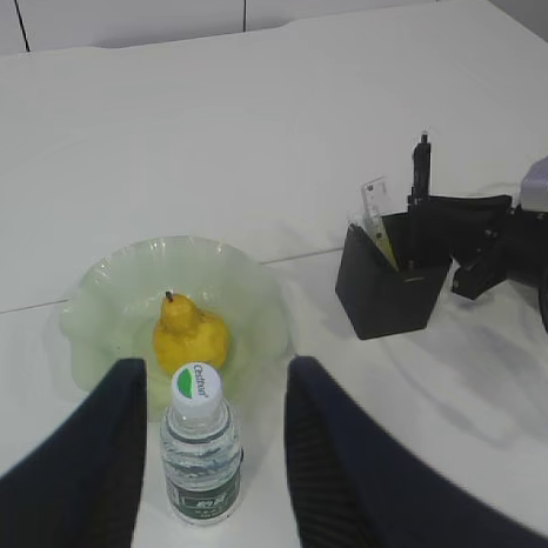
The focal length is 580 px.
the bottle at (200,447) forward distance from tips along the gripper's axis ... 20.5 centimetres
